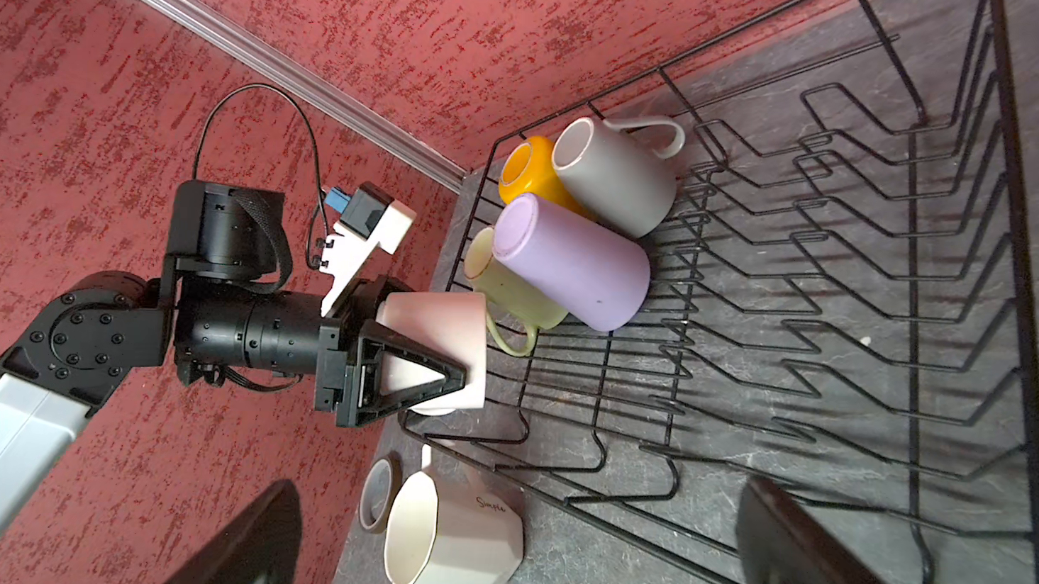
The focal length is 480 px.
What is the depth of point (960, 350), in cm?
27.2
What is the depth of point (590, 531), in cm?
40.8
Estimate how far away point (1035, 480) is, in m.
0.159
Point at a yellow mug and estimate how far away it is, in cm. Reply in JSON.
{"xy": [527, 173], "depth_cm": 48.7}
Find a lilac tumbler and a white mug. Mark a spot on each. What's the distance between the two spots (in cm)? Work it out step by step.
Lilac tumbler: at (569, 256), depth ≈ 39.0 cm
White mug: at (616, 177), depth ≈ 42.3 cm
Difference in the image plane ≈ 7.9 cm
Depth difference = 42.3 - 39.0 = 3.3 cm
Straight-line distance = √(difference in the image plane² + depth difference²) = √(7.9² + 3.3²) = 8.6 cm
